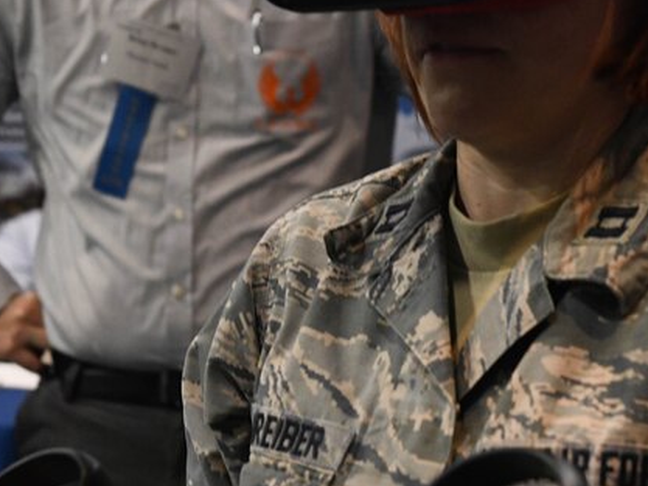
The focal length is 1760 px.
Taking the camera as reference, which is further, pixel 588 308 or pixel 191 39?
pixel 191 39

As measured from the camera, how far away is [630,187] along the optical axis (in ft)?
3.37

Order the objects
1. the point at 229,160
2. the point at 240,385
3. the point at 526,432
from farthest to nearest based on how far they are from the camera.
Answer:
the point at 229,160, the point at 240,385, the point at 526,432

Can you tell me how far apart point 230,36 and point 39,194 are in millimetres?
3955

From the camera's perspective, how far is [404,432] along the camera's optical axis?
103 cm

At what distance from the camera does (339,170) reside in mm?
2482

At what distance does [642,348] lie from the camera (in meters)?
0.96

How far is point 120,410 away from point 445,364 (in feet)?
4.82

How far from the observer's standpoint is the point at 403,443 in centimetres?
103

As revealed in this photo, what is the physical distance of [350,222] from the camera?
3.71ft

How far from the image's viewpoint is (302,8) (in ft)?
3.31

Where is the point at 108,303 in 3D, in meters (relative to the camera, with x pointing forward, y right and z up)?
(2.45, -0.30, -0.08)

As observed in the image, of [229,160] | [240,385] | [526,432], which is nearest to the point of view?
[526,432]

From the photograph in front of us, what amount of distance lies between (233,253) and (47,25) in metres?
0.44

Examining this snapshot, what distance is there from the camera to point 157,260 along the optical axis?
7.98 feet

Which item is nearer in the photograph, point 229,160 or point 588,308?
point 588,308

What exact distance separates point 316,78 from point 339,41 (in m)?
0.06

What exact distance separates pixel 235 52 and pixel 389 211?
1371 mm

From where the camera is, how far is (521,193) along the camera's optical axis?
1075mm

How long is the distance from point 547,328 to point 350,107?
1500mm

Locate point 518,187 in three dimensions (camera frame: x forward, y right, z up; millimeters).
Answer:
(1075, 119, 34)

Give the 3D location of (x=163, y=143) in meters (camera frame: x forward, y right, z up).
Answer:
(2.47, -0.22, 0.14)
